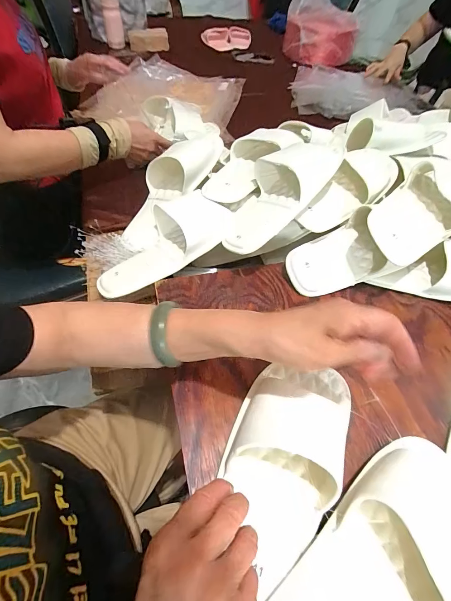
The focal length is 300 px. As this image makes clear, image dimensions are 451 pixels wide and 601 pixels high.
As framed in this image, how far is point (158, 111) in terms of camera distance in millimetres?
788

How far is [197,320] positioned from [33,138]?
0.461 meters

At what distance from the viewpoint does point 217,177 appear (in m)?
0.504

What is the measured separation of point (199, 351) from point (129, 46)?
1.423 metres

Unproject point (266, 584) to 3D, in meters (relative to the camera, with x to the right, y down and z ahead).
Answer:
(0.031, 0.220, 0.234)

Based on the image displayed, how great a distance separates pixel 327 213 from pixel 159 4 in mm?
2271

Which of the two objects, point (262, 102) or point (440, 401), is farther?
point (262, 102)

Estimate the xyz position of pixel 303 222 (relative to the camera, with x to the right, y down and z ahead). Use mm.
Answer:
(114, -115, 432)

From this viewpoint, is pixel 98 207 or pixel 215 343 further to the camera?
pixel 98 207

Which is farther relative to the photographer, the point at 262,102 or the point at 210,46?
the point at 210,46

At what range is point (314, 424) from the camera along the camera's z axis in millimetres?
270

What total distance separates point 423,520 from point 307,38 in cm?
159.7

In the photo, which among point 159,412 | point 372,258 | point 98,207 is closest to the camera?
point 372,258

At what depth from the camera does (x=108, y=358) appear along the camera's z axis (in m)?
0.304

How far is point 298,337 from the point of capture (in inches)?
9.19

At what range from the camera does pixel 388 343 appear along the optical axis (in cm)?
24.8

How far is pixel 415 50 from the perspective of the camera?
1262mm

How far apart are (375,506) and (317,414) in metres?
0.087

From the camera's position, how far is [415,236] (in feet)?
1.342

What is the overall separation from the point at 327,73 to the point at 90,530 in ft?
4.796

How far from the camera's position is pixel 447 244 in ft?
1.420

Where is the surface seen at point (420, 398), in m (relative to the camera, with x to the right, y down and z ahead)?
(0.226, 0.114, 0.347)

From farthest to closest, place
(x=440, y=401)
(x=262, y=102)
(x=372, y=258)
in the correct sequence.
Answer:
1. (x=262, y=102)
2. (x=372, y=258)
3. (x=440, y=401)
